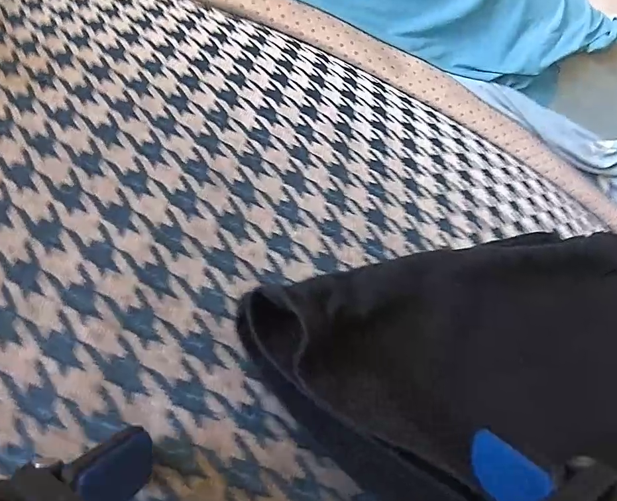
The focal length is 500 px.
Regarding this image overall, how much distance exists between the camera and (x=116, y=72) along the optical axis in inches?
9.93

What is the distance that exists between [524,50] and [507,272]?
0.247m

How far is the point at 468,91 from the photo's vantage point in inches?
16.16

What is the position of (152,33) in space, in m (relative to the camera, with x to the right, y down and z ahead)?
(-0.100, -0.143, 0.289)

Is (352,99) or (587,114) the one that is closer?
(352,99)

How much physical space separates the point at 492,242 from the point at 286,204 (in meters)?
0.133

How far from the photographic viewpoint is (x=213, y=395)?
17.1cm

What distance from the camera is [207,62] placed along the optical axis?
293 millimetres

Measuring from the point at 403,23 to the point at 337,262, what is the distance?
263mm

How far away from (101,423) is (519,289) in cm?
23.7

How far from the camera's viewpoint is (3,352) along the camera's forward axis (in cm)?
14.2

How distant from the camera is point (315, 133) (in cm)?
29.6

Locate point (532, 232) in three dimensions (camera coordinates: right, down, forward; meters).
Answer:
(0.171, -0.018, 0.353)

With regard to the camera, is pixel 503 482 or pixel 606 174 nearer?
pixel 503 482

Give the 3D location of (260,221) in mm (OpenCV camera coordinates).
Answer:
(-23, -14, 236)

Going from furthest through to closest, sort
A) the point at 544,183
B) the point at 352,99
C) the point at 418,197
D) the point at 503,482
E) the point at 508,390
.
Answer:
the point at 544,183, the point at 352,99, the point at 418,197, the point at 508,390, the point at 503,482

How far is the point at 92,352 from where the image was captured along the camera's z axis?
16.0cm

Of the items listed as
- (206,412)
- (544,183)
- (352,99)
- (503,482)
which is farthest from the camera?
(544,183)

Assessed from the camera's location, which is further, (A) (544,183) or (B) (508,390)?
(A) (544,183)

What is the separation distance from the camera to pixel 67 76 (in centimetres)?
23.4

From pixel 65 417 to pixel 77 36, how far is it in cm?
22.7

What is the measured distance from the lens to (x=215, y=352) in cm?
18.4

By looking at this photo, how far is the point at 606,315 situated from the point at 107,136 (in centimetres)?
34.4
